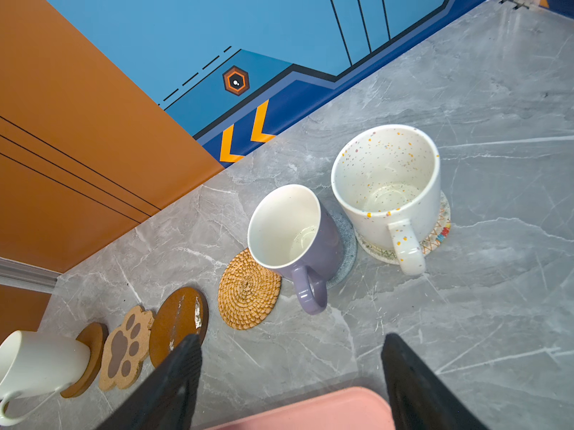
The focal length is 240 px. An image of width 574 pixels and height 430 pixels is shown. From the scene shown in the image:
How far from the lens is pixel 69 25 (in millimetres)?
328

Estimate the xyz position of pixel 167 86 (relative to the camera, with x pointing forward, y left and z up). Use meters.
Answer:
(0.405, 0.199, 0.202)

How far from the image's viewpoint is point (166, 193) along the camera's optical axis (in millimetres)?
576

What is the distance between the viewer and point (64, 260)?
0.68 meters

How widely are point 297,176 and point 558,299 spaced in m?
0.32

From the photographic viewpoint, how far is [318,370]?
10.11 inches

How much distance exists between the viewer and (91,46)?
0.35m

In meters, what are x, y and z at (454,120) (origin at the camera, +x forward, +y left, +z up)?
(0.300, -0.216, 0.114)

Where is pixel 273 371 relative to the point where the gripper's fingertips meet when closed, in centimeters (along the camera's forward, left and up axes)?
(18.5, 1.7, -11.9)

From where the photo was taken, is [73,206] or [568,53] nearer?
[568,53]

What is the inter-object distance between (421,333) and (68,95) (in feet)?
1.89

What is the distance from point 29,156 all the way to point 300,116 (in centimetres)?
50.5

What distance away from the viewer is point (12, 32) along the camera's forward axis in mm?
324

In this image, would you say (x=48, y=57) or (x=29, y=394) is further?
(x=29, y=394)

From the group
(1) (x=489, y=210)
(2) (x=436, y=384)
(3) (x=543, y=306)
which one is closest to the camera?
(2) (x=436, y=384)

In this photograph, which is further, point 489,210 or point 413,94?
point 413,94

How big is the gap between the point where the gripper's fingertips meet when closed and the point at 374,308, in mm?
188

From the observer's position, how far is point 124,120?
43.4 centimetres

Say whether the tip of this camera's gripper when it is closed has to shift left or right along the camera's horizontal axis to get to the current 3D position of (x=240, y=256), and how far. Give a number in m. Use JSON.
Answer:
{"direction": "left", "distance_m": 0.074}

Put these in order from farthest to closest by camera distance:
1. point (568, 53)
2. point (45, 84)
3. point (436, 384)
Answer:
point (45, 84), point (568, 53), point (436, 384)

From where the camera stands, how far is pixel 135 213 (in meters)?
0.60

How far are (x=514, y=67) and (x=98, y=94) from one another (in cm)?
60.2

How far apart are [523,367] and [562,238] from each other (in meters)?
0.11

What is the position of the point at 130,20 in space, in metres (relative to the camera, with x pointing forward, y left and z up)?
(0.335, 0.216, 0.253)

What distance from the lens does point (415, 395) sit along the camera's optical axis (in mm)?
70

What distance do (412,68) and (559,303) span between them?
0.34 metres

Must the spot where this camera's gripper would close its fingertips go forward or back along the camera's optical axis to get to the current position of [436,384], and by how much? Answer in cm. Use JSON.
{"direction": "back", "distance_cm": 2.9}
